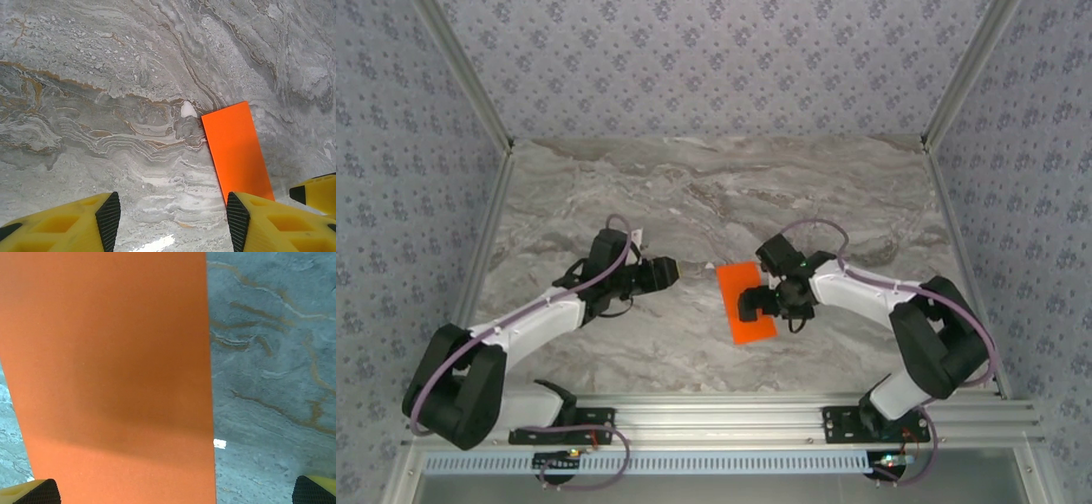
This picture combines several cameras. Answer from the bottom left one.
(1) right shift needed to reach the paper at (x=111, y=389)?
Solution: Nope
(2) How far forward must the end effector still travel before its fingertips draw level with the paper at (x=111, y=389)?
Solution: About 0.028 metres
